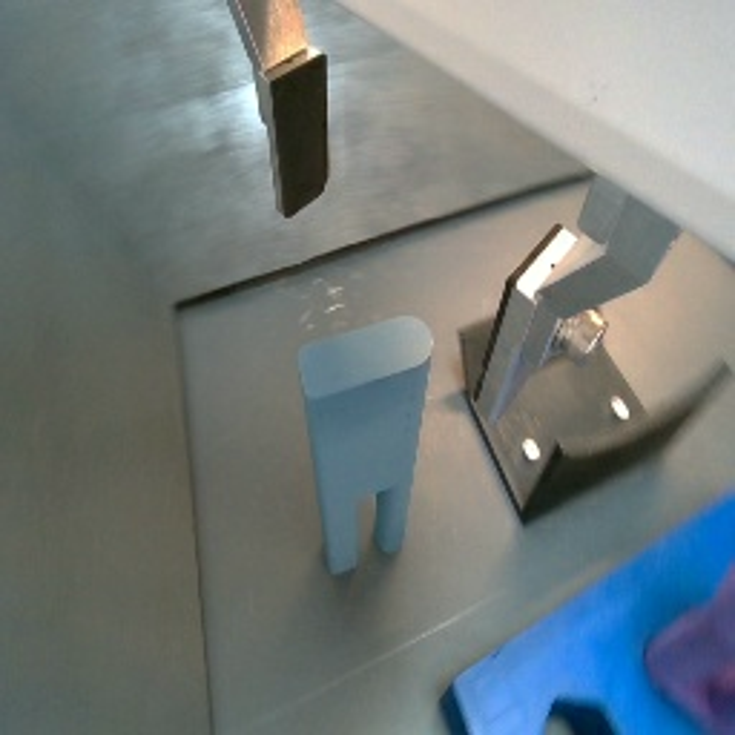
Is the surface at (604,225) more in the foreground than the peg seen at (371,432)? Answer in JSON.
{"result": true}

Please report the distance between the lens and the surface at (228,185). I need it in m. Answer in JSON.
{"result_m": 0.380}

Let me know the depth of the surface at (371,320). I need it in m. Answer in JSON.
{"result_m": 0.381}

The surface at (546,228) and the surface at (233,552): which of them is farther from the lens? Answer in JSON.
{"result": "surface at (546,228)"}

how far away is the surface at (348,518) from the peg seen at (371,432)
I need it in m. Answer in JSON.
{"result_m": 0.064}

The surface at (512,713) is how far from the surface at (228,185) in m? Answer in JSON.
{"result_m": 0.346}

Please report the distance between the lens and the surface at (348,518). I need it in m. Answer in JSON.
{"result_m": 0.240}

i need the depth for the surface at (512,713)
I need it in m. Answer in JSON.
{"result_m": 0.206}

